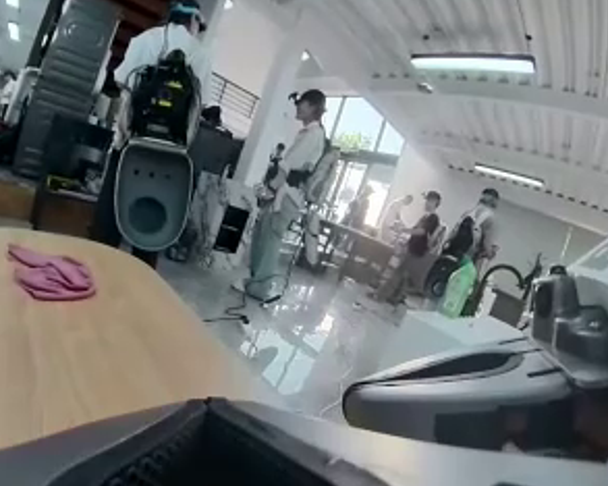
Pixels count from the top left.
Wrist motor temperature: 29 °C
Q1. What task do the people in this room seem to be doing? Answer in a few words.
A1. Possibly training or working with wearable equipment

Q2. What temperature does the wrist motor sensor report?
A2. The wrist motor sensor reports 29 °C.

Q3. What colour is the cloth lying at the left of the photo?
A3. The cloth is pink.

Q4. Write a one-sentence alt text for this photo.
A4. A tilted view of a bright indoor space where several people stand, some wearing backpacks or gear, with tables and equipment around them.

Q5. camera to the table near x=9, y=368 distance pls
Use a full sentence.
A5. Looking through the camera, the table near x=9, y=368 is about 22.6 centimeters away.

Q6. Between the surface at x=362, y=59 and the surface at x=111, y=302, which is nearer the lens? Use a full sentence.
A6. Of the surface at x=111, y=302 and the surface at x=362, y=59, the lower depth value goes to the surface at x=111, y=302.

